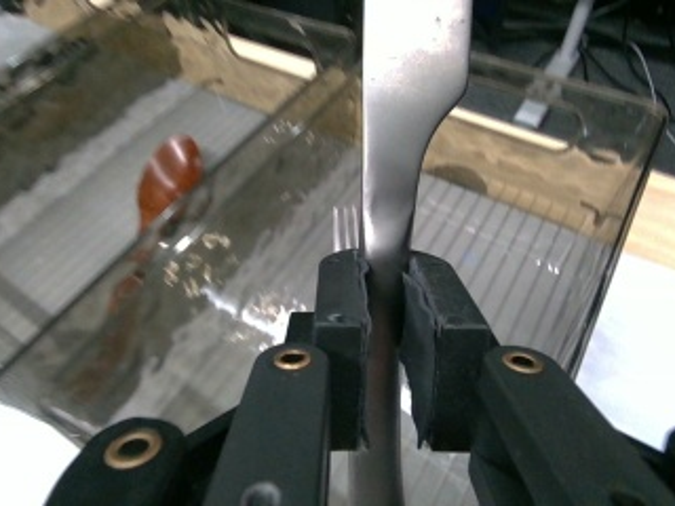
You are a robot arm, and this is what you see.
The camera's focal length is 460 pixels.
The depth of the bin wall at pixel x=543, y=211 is 28cm.
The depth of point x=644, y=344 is 23cm.
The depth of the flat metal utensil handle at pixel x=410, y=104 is 9cm.
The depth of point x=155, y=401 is 23cm.
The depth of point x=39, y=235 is 30cm.
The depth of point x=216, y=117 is 36cm.
